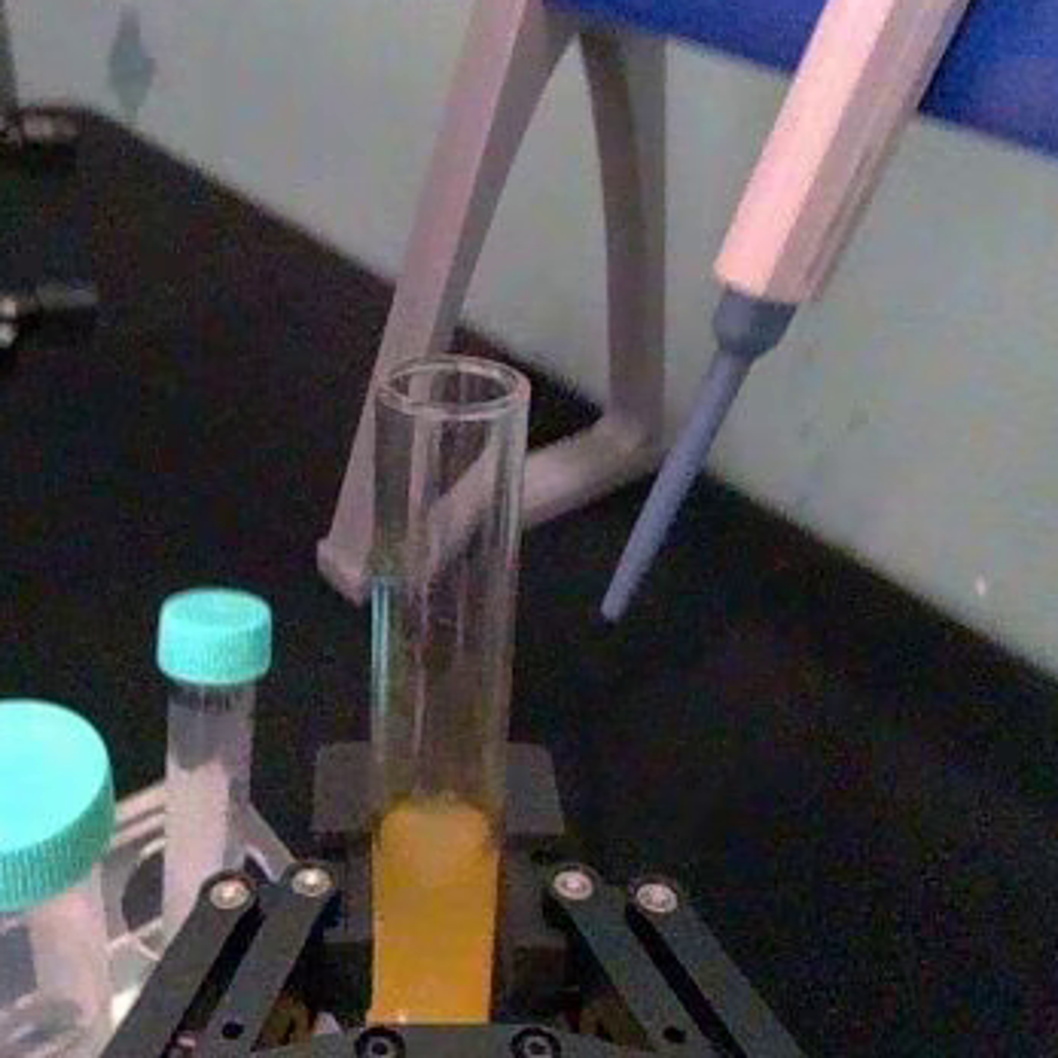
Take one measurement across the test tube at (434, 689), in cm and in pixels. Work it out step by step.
True span ~ 1.5 cm
Edge pixels: (373, 689), (508, 691)
Apparent span = sqrt((508 - 373)**2 + (691 - 689)**2) = 135 px
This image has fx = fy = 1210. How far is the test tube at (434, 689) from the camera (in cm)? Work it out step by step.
Distance = focal length * true span / apparent span = 1210 * 1.5 / 135 = 13.4 cm
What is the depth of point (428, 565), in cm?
12.5
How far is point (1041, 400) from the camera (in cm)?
39.1
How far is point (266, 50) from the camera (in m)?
0.692
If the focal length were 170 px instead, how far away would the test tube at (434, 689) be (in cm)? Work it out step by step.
Distance = focal length * true span / apparent span = 170 * 1.5 / 135 = 1.9 cm
